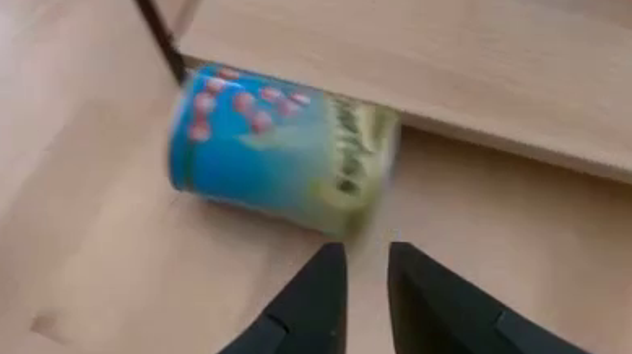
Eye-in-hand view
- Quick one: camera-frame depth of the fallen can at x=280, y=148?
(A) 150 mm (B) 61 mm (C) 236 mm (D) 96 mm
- (C) 236 mm
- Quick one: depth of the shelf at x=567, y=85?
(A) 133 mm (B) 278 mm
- (B) 278 mm
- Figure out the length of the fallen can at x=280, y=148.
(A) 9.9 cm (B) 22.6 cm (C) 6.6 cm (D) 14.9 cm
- (A) 9.9 cm
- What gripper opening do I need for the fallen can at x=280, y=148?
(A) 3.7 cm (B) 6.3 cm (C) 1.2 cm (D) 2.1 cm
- (B) 6.3 cm
